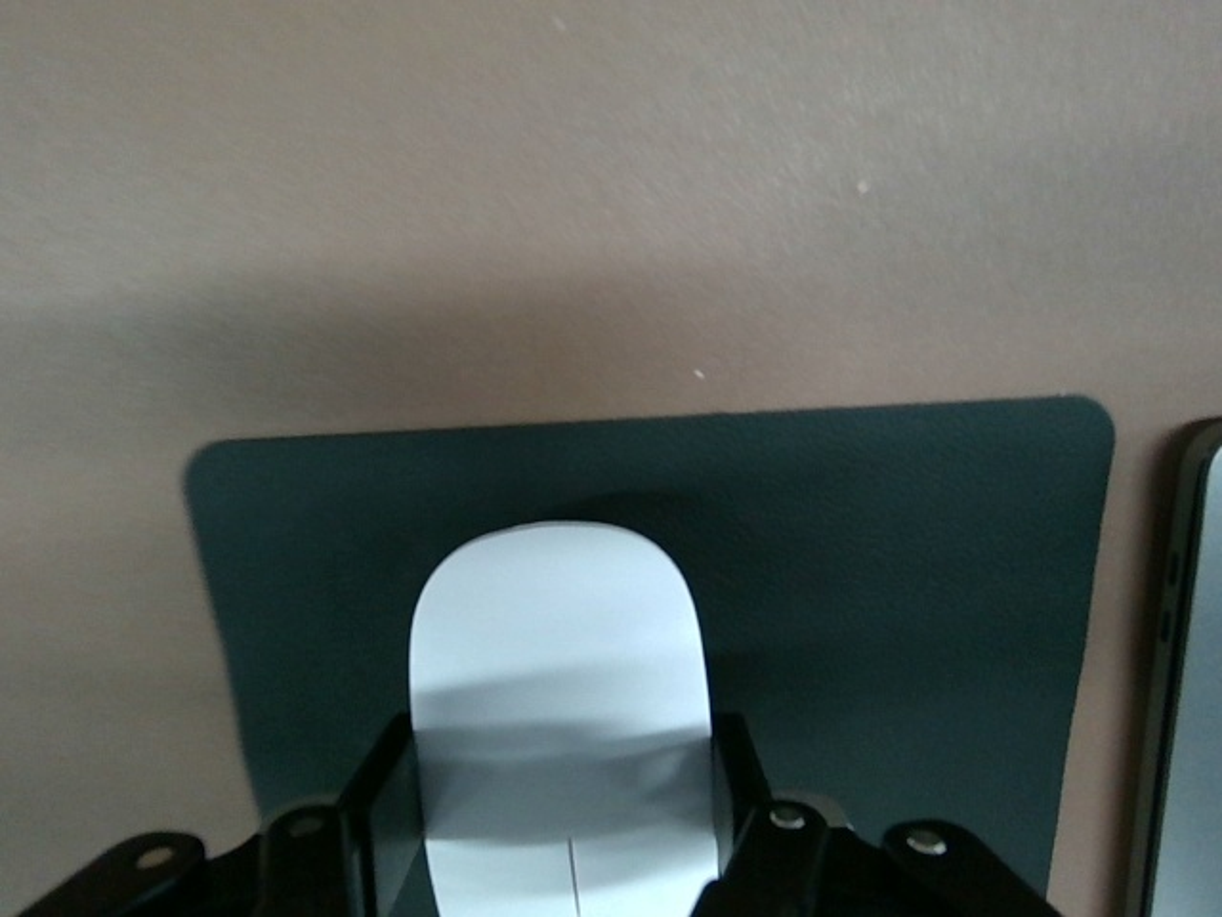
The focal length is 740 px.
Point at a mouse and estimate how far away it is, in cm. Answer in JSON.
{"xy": [558, 679], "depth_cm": 14.7}
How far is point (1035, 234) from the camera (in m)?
0.154
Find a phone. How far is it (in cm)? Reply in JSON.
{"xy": [1177, 839], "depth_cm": 19.2}
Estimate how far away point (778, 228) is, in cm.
15.3
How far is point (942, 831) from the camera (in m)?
0.105
